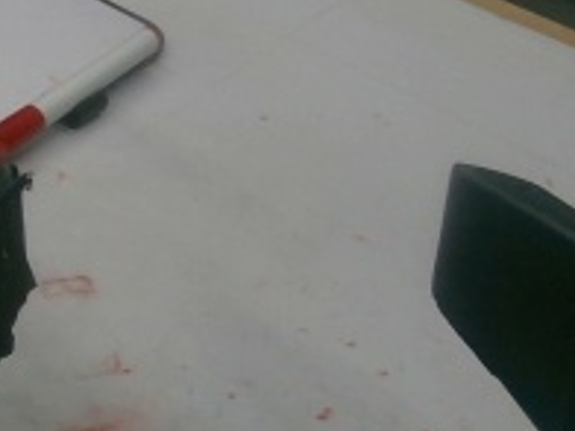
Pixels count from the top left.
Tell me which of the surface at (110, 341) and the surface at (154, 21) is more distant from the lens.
The surface at (154, 21).
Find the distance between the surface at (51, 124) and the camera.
215 mm.
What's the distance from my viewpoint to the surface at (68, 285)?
171 mm.
